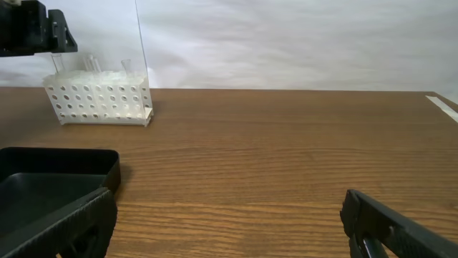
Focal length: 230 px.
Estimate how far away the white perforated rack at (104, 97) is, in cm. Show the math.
Actual size ≈ 18.6 cm
Edges: (49, 97), (150, 98)
Size in pixels = sqrt((150 - 49)^2 + (98 - 97)^2) = 101 px
Distance = focal length * actual size / size in pixels = 230 * 18.6 / 101 = 42.4 cm
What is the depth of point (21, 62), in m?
0.59
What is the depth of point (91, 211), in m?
0.08
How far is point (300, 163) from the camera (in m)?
0.38
